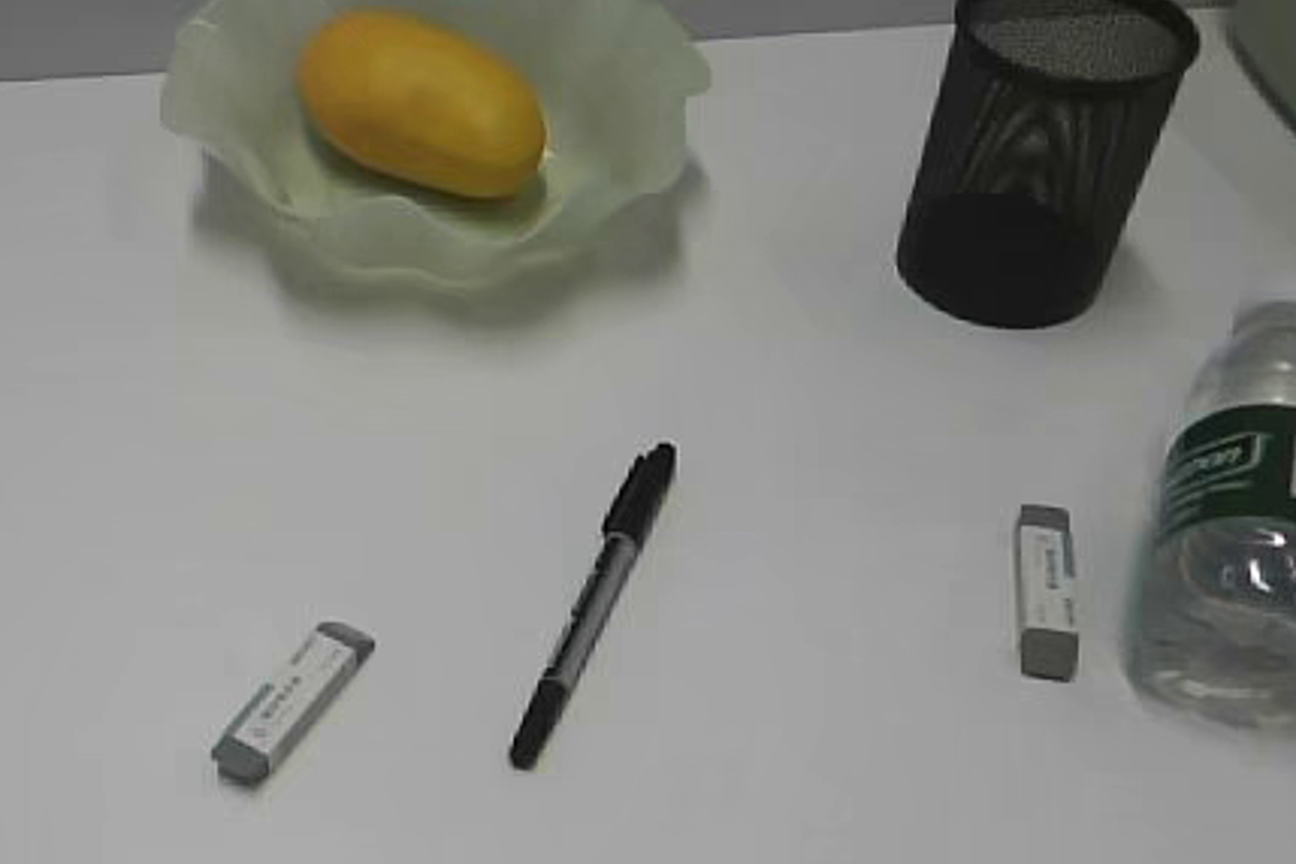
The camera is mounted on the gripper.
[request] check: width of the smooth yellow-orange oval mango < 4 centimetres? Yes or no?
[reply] No.
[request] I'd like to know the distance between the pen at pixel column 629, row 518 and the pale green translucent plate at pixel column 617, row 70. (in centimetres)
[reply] 23.9
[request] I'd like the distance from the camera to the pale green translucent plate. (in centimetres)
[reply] 61.6
